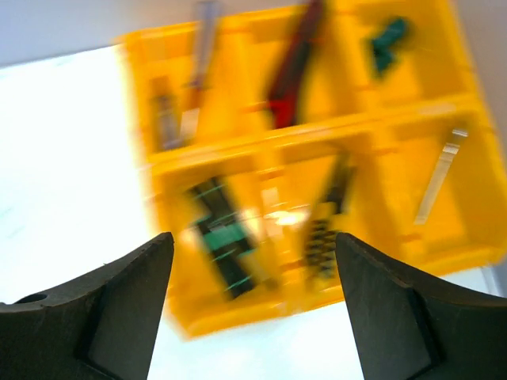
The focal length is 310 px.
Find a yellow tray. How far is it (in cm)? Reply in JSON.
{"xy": [238, 317], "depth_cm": 31.6}
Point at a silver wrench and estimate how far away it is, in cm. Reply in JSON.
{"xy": [439, 178], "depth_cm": 38.9}
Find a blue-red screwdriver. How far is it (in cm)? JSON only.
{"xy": [204, 36], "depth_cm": 35.5}
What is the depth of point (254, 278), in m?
0.350
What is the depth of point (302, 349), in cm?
35.4
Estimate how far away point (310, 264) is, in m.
0.301
